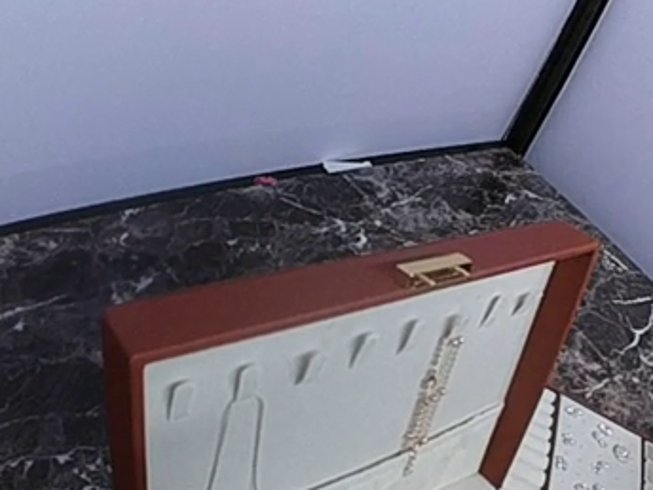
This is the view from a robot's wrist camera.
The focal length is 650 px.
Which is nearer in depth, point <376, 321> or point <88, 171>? Point <376, 321>
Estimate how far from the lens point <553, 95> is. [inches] Roughly 35.1 inches
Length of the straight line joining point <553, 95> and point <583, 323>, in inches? Roughly 15.7 inches
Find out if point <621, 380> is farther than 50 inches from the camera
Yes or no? No
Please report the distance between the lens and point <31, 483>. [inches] Roughly 13.4 inches
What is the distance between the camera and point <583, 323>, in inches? Roughly 24.9 inches
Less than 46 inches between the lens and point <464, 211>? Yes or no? Yes
